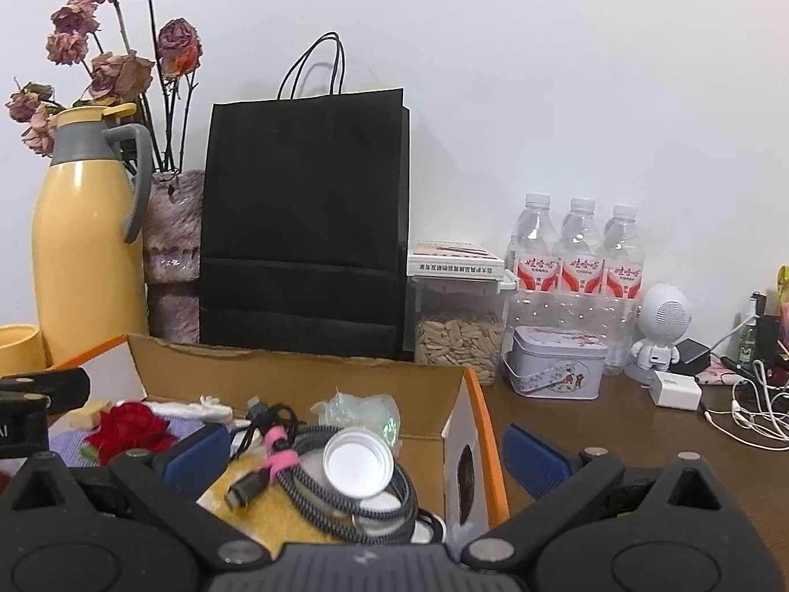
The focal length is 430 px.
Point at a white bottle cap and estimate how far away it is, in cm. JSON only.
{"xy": [358, 462], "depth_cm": 24.1}
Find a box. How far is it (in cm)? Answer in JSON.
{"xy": [568, 358], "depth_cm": 43.8}
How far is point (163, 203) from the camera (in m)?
0.493
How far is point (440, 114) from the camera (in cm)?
52.5
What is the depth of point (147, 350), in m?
0.379
